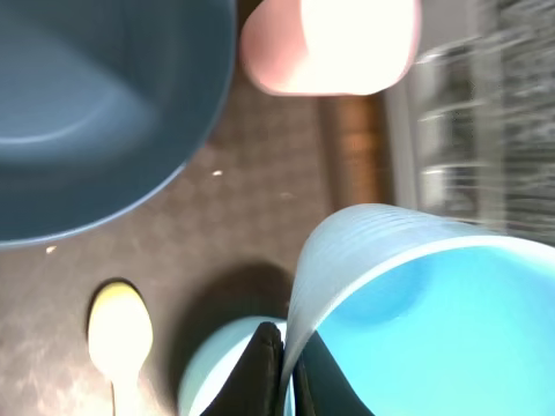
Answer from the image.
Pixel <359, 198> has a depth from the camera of 32 centimeters.
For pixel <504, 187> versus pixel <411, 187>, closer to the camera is pixel <411, 187>.
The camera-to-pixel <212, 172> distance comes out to 24 centimeters.
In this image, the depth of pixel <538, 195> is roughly 46 centimeters.
